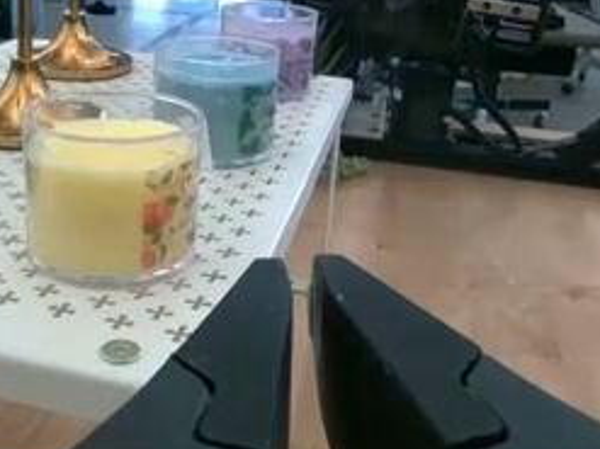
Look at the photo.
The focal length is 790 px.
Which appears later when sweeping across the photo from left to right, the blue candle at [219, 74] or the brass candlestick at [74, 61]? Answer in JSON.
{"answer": "the blue candle"}
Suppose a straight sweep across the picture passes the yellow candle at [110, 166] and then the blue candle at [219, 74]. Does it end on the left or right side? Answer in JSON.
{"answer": "right"}
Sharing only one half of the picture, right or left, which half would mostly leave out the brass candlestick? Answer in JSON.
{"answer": "right"}
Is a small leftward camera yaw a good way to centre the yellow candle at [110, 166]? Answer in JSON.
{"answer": "yes"}
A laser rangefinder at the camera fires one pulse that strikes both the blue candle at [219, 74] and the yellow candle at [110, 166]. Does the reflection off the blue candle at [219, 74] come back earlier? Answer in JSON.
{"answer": "no"}
